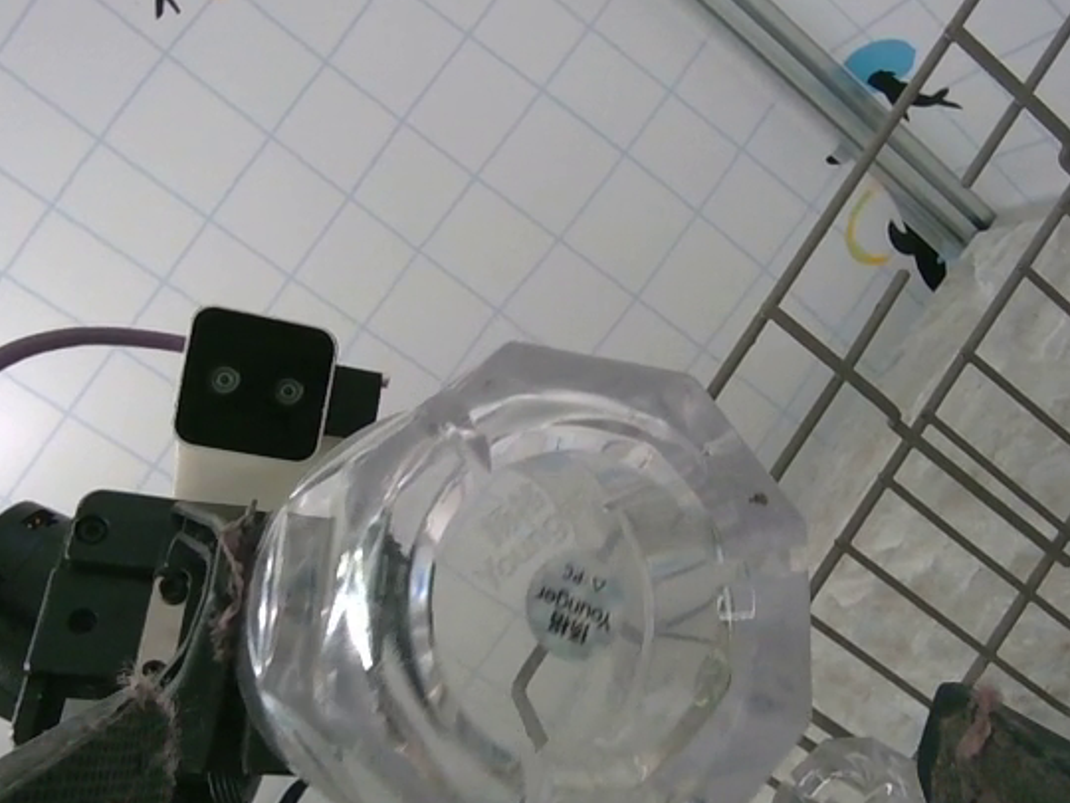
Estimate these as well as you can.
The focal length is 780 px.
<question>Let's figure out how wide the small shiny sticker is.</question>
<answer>11 millimeters.</answer>
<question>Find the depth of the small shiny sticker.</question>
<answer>95 millimeters.</answer>
